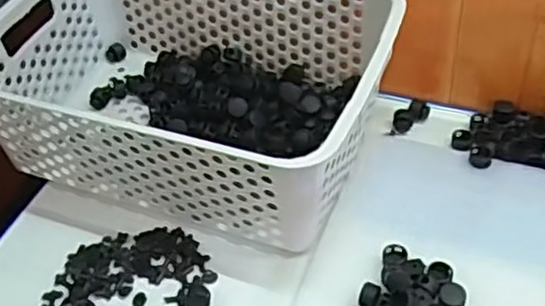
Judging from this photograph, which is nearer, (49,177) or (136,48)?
(49,177)

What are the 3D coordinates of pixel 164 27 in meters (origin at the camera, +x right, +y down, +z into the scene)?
(-0.101, -0.118, 0.665)

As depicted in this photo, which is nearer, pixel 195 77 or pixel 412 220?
pixel 412 220

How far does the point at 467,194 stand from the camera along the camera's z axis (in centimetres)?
53.3

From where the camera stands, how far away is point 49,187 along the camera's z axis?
58.1 cm

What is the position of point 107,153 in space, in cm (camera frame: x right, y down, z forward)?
(-12.0, 0.0, 51.8)

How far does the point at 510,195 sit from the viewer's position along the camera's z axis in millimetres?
529

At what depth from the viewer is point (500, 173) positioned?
548 millimetres

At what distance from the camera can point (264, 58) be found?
642 millimetres

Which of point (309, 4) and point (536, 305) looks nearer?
point (536, 305)

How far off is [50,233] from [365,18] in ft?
0.99

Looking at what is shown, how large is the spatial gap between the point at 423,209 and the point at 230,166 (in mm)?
153

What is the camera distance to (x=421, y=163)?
0.56 meters

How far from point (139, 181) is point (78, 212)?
70 mm

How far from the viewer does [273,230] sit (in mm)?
509

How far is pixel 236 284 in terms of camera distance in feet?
1.67

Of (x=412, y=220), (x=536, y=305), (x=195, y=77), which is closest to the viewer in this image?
(x=536, y=305)

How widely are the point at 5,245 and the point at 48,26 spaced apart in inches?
7.79

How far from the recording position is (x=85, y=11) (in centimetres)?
65.9

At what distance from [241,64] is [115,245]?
0.652 feet

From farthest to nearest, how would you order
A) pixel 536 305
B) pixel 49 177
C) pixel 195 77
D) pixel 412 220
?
pixel 195 77, pixel 49 177, pixel 412 220, pixel 536 305

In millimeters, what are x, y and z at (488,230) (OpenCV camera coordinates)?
(151, 55, 508)

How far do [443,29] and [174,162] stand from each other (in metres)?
0.24
